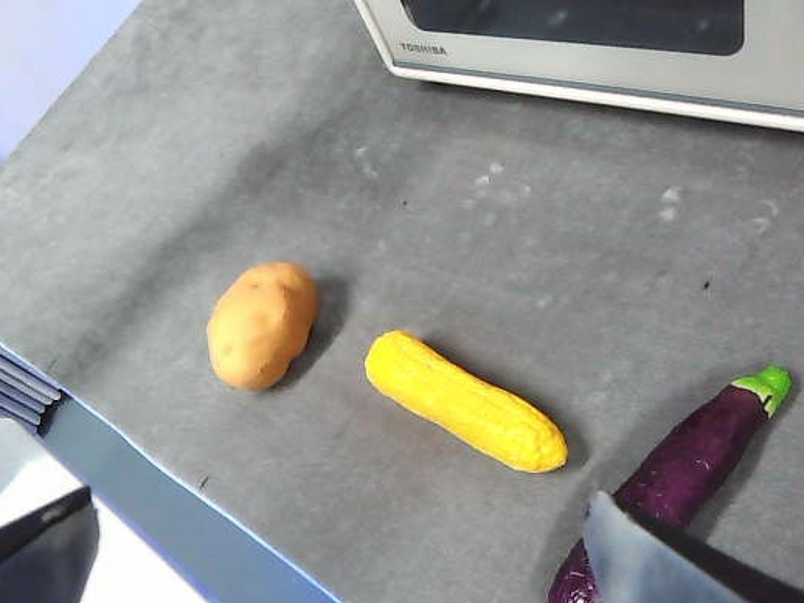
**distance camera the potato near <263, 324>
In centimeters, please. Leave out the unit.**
44.5

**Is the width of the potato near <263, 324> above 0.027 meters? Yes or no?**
yes

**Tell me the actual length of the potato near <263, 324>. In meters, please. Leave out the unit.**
0.093

